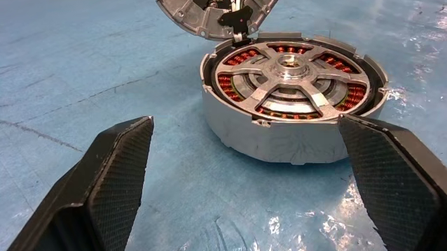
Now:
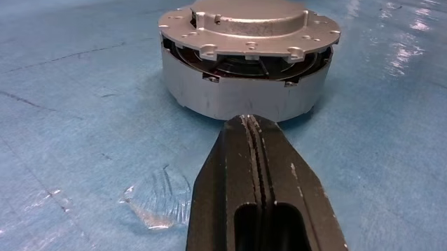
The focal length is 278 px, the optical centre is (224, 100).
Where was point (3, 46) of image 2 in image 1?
[42, 83]
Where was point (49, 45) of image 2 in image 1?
[85, 79]
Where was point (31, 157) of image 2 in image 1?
hidden
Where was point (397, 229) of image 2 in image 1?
out of view
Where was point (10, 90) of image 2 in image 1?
[53, 133]
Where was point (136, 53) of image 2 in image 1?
[171, 83]
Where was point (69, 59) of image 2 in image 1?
[105, 95]
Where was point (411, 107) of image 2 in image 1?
out of view
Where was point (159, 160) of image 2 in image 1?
[209, 211]
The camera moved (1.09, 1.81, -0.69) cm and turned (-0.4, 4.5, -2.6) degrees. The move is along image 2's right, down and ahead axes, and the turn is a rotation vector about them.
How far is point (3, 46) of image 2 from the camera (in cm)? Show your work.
Match in image 1: (42, 83)
Lens distortion: small
Corrected for the turn = (42, 83) rotated by (0.4, -4.5, 2.6) degrees = (10, 71)
Shift in y = 71 − 46 = 25 px
Pixels from centre = 71 − 100 = -29 px
Depth = (focal length × move down − pixels from centre × move ahead) / shift = (278 × 1.81 − (-29) × (-0.69)) / 25 = (503.18 − 20.01) / 25 = 483.17 / 25 = 19.3 cm
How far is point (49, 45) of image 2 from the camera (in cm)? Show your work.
Match in image 1: (85, 79)
Lens distortion: small
Corrected for the turn = (85, 79) rotated by (0.4, -4.5, 2.6) degrees = (58, 69)
Shift in y = 69 − 45 = 24 px
Pixels from centre = 69 − 100 = -31 px
Depth = (focal length × move down − pixels from centre × move ahead) / shift = (278 × 1.81 − (-31) × (-0.69)) / 24 = (503.18 − 21.39) / 24 = 481.79 / 24 = 20.1 cm
